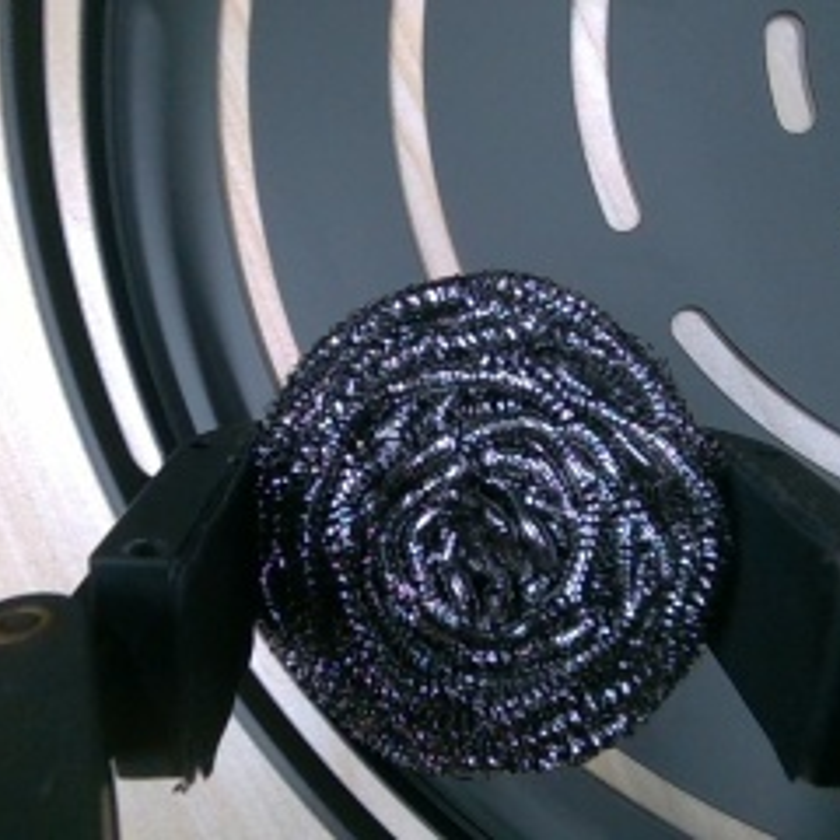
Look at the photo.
> How wide must the gripper open to fit around the round steel-wool scourer at (495, 537)? A rough figure will do.
Approximately 5 cm.
> Estimate the camera's range to the round steel-wool scourer at (495, 537). A rough figure will do.
Approximately 7 cm.
